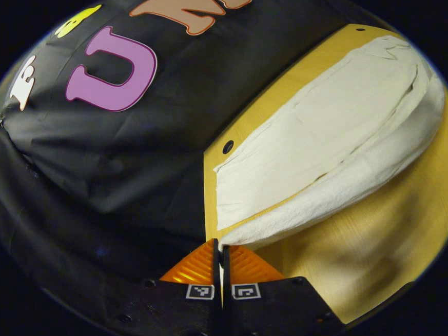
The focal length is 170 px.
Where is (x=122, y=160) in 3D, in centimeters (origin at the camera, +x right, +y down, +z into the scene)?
(-39.4, -3.3, 55.1)

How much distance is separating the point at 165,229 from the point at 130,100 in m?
0.69

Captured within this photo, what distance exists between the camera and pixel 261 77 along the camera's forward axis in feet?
1.64

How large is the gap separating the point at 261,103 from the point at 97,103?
22.04 inches

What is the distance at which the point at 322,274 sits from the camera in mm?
133

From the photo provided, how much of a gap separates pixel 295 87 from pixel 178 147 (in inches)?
18.75

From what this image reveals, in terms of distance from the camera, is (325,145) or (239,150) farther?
(239,150)

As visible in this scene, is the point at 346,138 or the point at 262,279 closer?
the point at 262,279

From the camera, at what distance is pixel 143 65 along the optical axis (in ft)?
1.20

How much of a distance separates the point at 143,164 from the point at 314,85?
646 mm

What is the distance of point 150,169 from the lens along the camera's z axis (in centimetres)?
61.3

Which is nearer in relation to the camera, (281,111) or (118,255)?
(281,111)

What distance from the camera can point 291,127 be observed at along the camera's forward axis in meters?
0.32

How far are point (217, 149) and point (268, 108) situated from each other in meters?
0.24

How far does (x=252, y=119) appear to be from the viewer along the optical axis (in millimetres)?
492

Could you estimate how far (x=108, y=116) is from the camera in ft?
1.43

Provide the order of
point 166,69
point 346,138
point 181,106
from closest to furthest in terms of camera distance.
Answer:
point 346,138 → point 166,69 → point 181,106

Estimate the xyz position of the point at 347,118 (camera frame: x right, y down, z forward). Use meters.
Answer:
(0.206, -0.095, 0.204)

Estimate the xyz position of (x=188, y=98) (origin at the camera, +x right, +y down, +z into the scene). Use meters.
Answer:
(-0.120, -0.265, 0.498)

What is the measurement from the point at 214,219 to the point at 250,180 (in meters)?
0.14

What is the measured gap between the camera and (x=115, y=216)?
2.127 feet

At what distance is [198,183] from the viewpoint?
2.385ft

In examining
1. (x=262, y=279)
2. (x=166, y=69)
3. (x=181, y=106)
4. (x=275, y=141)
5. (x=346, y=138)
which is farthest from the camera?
(x=181, y=106)
